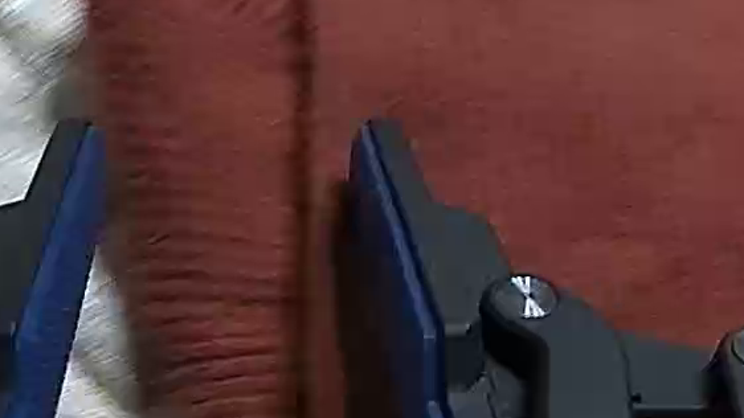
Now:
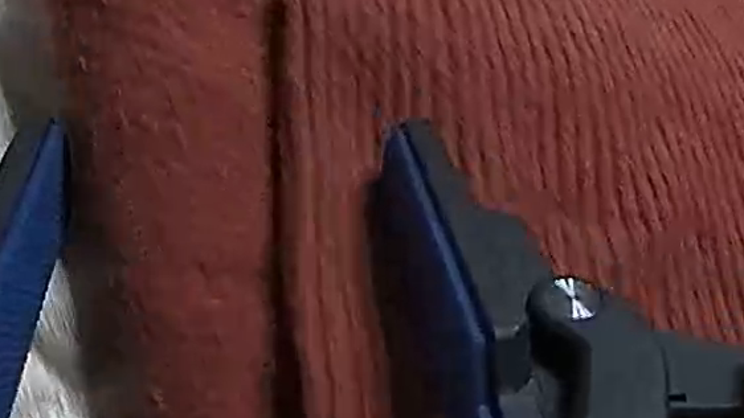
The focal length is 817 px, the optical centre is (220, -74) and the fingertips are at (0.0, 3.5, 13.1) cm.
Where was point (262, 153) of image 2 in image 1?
[288, 194]
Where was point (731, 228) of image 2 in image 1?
out of view
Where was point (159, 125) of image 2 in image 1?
[194, 173]
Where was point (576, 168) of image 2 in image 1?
[600, 190]
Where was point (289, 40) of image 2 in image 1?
[316, 87]
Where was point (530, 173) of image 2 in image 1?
[552, 199]
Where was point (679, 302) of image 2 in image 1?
[709, 314]
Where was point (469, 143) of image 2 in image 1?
[492, 175]
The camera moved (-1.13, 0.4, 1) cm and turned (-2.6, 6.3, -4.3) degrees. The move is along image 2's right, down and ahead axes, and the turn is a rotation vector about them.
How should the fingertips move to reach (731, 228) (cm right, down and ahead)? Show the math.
Same point in image 1: out of view, so can't triangulate
Depth by eye ≈ 12.9 cm
Right of the camera ≈ 10.0 cm
Down from the camera ≈ 5.9 cm
From the fingertips = (right, down, depth) - fingertips = (10.0, 5.9, 12.9) - (0.0, 3.5, 13.1) = (10.0, 2.4, -0.2) cm
Is that point where the fingertips would close? no
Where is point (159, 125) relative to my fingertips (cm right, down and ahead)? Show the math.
Same point in image 1: (194, 173)
Lens distortion: small
Without the rotation = (194, 173) rotated by (2.6, -6.3, 4.3) degrees = (87, 129)
Shift in x = 87 - 159 = -72 px
Pixels from centre = 87 - 220 = -133 px
Depth = (focal length · move right - pixels from centre · move ahead) / shift = (817 · (-1.13) - (-133) · 1) / (-72) = (-923.21 - (-133)) / (-72) = -790.21 / (-72) = 11.0 cm
Right of the camera = (x - centre x) · depth / focal length = (159 - 220) · 11.0 / 817 = -0.8 cm
Down from the camera = (y - centre y) · depth / focal length = (125 - (-74)) · 11.0 / 817 = 2.7 cm
From the fingertips = (right, down, depth) - fingertips = (-0.8, 2.7, 11.0) - (0.0, 3.5, 13.1) = (-0.8, -0.8, -2.1) cm
Is that point where the fingertips would close? maybe
